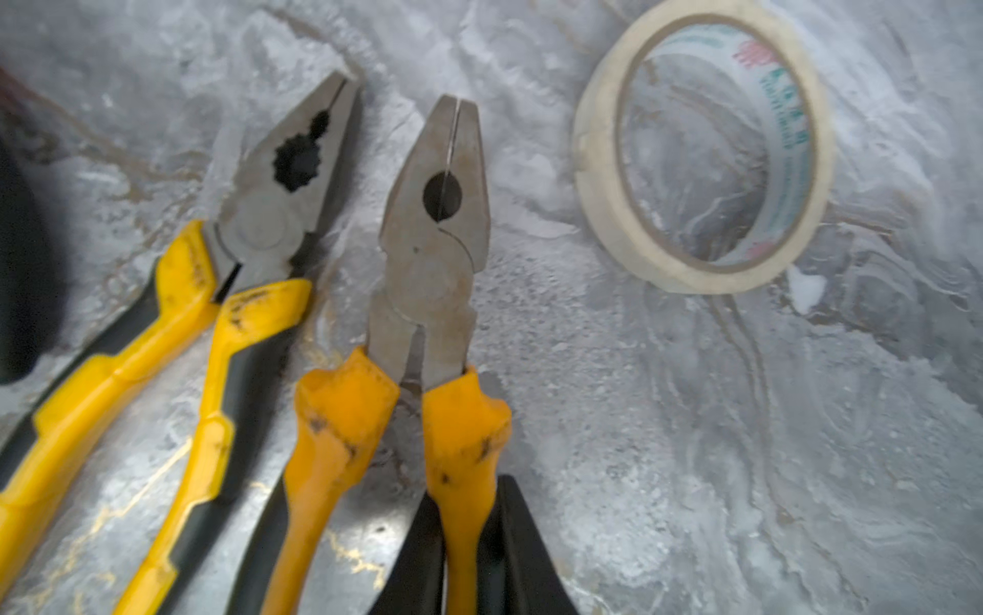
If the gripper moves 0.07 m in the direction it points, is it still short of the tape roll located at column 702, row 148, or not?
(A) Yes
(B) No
A
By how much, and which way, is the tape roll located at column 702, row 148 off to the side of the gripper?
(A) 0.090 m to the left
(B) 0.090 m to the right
B
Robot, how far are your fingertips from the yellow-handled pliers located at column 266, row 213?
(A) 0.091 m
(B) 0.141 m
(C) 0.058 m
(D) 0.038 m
A
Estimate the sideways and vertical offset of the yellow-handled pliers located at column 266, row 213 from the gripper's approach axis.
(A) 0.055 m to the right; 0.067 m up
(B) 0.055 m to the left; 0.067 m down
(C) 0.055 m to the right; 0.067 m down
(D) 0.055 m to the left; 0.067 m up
D
